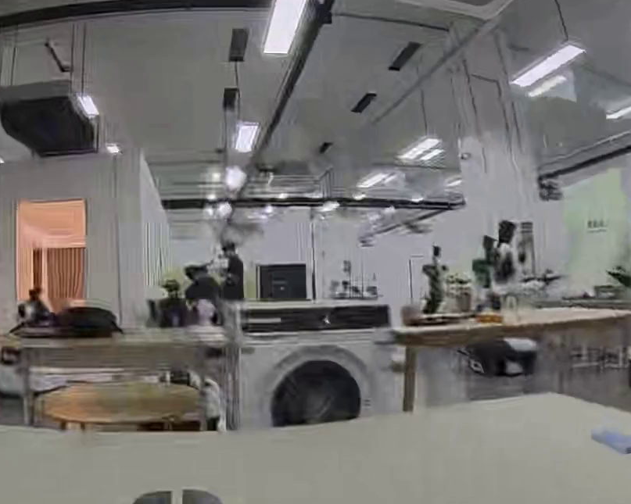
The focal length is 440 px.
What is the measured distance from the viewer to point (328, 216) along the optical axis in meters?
8.942

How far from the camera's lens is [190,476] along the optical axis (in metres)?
0.686

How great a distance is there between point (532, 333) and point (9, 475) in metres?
2.007

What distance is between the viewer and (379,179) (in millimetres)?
9463

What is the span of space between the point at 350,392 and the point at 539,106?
8195 mm

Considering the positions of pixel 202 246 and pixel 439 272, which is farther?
pixel 202 246

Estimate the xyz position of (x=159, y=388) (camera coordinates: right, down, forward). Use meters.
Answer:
(-0.711, 0.646, 1.926)

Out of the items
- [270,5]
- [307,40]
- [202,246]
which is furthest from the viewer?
[202,246]

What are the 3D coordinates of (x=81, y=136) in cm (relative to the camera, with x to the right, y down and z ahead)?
(-316.8, -172.3, 553.0)

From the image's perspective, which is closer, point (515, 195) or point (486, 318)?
point (486, 318)

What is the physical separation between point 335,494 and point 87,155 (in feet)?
21.726

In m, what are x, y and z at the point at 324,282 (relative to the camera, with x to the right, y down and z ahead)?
(0.189, 0.579, 8.674)

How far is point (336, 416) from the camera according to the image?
1.633 meters

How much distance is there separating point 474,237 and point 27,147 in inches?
277.76

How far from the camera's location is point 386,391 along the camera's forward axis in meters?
1.655

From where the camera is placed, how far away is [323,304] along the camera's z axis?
1.618m

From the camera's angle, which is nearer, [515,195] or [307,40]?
[307,40]

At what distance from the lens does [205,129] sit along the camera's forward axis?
880.1 cm

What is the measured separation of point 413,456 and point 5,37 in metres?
7.408

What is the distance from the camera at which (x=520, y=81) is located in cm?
536.0

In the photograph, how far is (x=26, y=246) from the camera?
18.969 ft

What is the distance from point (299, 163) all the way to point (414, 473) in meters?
8.855

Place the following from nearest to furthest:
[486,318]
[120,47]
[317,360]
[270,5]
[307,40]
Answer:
[317,360]
[486,318]
[270,5]
[307,40]
[120,47]
